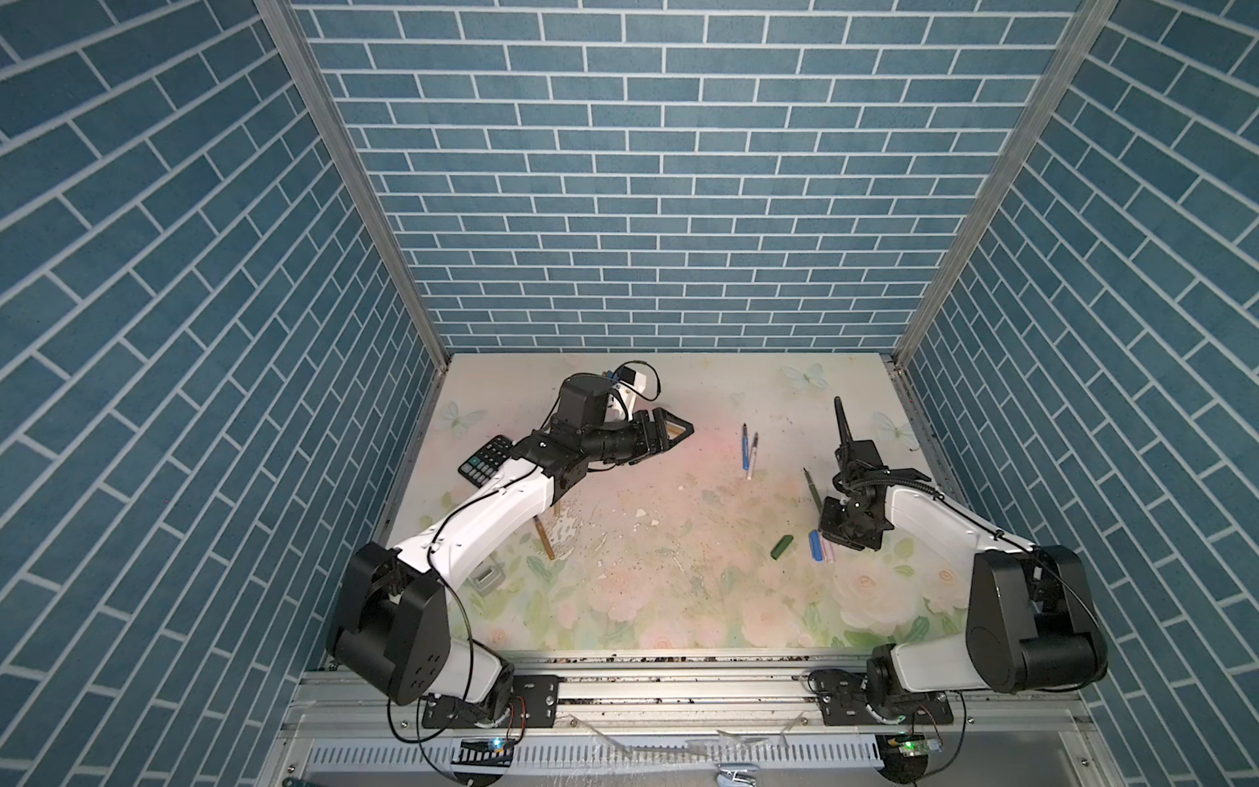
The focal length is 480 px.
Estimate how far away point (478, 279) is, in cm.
109.3
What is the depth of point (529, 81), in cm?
79.0
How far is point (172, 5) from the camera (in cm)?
56.2
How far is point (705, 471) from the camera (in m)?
1.028
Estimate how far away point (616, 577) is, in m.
0.881
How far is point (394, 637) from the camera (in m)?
0.421
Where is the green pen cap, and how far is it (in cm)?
(781, 546), 91.3 cm
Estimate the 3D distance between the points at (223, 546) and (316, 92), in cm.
70.4
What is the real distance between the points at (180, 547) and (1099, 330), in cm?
126.2
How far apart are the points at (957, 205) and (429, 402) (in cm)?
125.6
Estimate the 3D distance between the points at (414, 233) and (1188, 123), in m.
1.228
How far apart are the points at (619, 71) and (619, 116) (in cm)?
6.8
